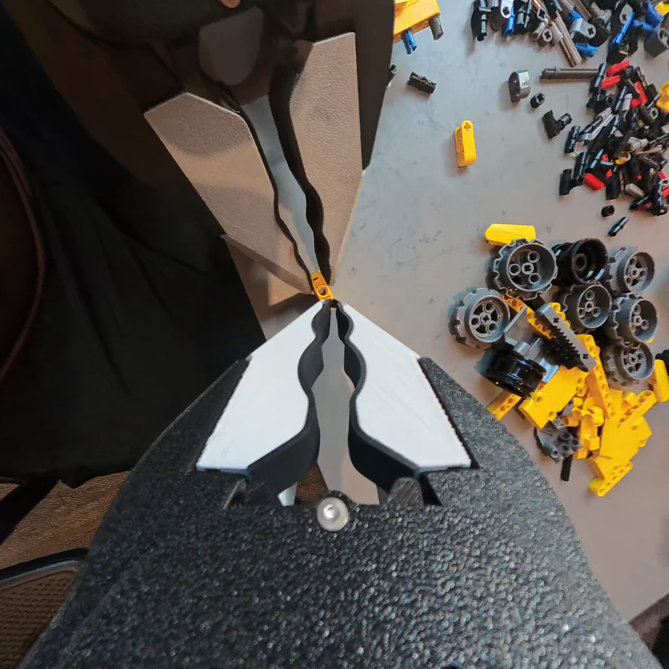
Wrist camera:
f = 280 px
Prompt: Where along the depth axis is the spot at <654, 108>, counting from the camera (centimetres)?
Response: About 20 centimetres.

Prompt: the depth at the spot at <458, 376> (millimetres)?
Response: 196 millimetres from the camera.

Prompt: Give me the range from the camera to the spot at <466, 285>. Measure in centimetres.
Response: Estimated at 19 centimetres.

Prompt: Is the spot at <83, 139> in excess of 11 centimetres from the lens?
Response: yes

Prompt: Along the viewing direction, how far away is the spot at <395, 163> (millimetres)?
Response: That's 170 millimetres.

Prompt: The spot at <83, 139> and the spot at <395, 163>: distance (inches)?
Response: 11 inches or so.

